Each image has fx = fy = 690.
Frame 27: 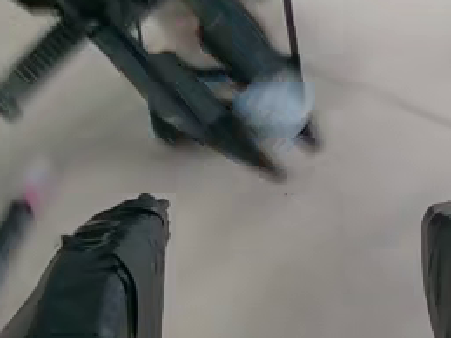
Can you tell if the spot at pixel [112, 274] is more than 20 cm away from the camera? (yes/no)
No
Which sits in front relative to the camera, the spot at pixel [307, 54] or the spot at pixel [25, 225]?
The spot at pixel [25, 225]
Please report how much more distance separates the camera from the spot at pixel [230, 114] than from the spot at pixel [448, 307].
13.3 cm
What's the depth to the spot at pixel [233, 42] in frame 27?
21.9 cm
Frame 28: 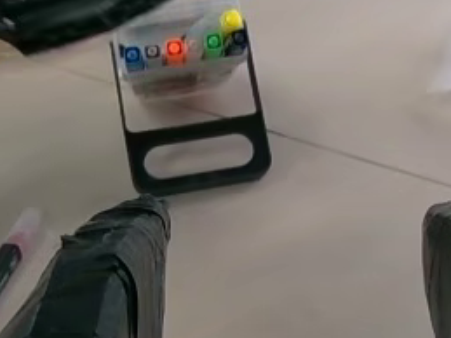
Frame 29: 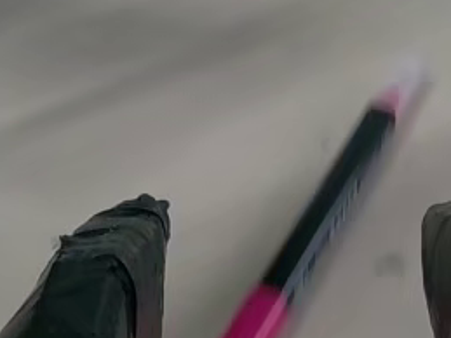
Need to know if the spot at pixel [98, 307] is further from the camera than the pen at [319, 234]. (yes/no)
No
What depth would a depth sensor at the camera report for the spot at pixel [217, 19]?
26.5 cm
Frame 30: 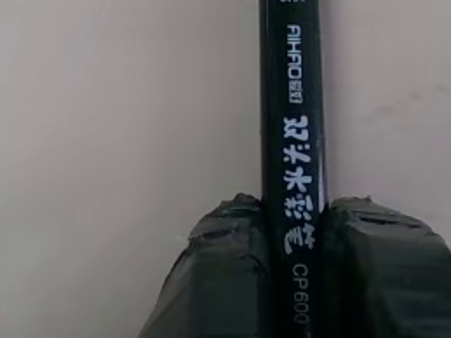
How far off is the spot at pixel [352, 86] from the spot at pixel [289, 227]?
2.9 cm
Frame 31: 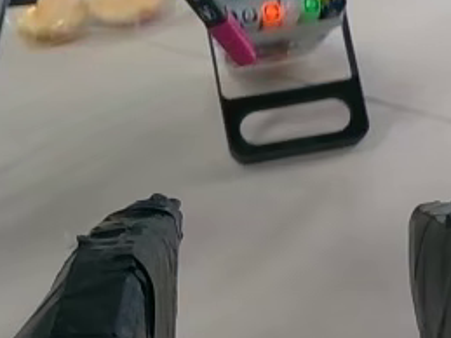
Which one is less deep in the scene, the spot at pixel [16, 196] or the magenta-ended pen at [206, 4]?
The magenta-ended pen at [206, 4]
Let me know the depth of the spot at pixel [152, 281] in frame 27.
8.9 cm
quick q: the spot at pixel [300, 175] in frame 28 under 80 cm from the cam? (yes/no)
Yes
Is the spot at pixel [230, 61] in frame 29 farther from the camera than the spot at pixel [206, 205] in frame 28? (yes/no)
No
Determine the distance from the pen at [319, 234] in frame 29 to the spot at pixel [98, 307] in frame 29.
11.6 cm
